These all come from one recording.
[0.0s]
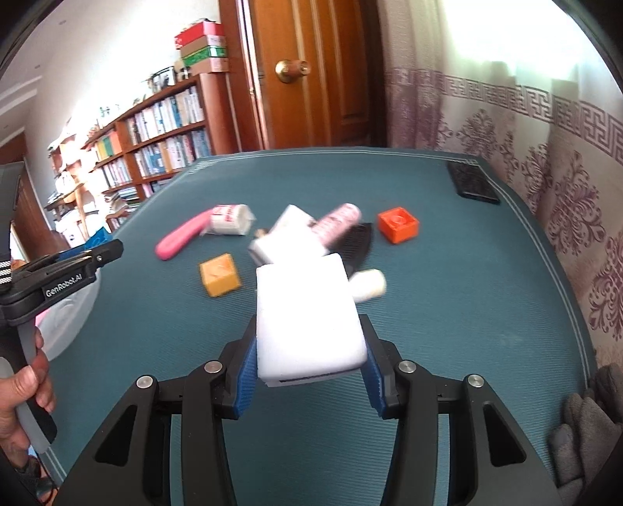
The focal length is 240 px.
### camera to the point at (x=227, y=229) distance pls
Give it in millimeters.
around 277 mm

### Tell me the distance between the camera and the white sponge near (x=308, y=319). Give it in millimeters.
around 100 mm

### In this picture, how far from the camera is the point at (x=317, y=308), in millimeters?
around 104 mm

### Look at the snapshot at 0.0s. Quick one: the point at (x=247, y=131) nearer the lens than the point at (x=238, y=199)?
no

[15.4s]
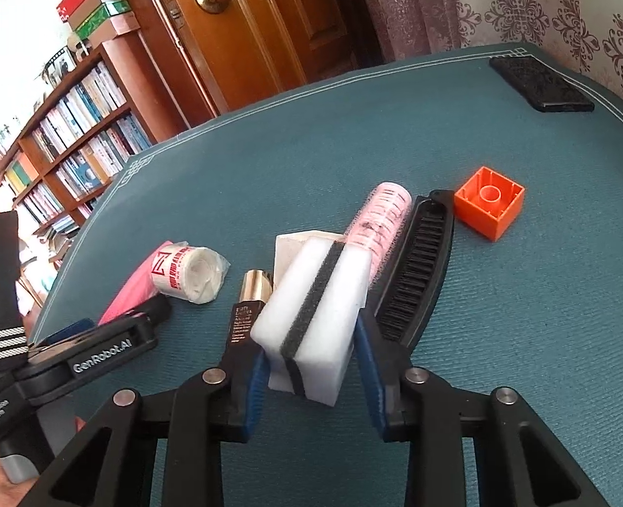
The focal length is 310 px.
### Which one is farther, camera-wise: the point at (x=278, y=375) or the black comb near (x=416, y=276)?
the black comb near (x=416, y=276)

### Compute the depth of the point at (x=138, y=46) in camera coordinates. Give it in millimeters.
around 832 mm

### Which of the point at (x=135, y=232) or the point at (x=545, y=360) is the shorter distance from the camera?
the point at (x=545, y=360)

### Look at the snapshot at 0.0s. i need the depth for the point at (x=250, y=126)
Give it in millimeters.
around 1158 mm

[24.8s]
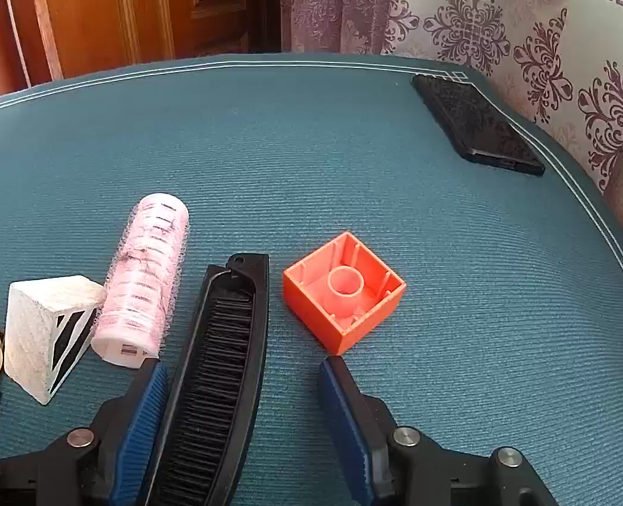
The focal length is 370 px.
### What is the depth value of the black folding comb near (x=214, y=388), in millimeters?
around 104 mm

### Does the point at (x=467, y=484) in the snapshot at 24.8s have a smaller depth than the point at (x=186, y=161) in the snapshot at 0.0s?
yes

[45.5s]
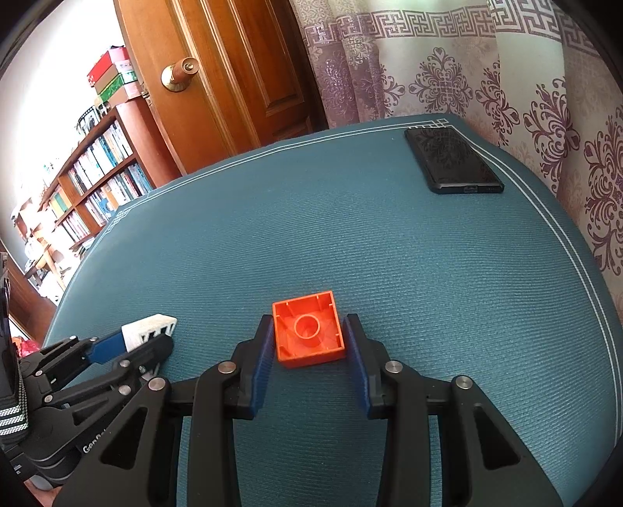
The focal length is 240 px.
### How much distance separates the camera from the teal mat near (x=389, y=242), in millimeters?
around 162 mm

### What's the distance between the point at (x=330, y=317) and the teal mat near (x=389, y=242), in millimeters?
around 77 mm

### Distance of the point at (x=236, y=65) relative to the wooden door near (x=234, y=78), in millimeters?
around 42 mm

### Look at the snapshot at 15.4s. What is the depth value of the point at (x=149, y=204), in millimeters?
around 343 mm

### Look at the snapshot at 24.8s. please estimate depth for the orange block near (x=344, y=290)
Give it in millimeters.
around 130 mm

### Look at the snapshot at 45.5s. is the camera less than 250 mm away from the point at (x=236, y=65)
no

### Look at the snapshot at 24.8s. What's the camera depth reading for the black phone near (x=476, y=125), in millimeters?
around 268 mm

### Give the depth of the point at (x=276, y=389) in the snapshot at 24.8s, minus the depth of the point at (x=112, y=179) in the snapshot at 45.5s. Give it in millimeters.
-813 mm

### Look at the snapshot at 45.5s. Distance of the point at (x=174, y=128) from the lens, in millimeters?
around 389 mm

